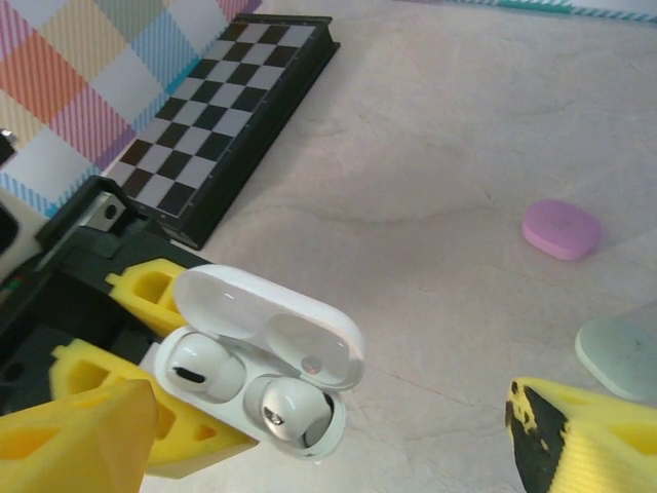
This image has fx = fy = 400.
Q: Can u tell how long the earbud at pixel (x=201, y=367) is
Use centimetres. Use a full sentence.
A: Judging from the image, the earbud at pixel (x=201, y=367) is about 2.3 cm long.
Q: Teleop here, how wide is the earbud at pixel (x=201, y=367) so I can set the jaws? Use centimetres. Use a full sentence.
A: The physical width of the earbud at pixel (x=201, y=367) comes out to 1.5 cm.
Q: Does a 10 cm opening suffice to grasp the white charging case at pixel (x=279, y=331) across its width? (yes/no)
A: yes
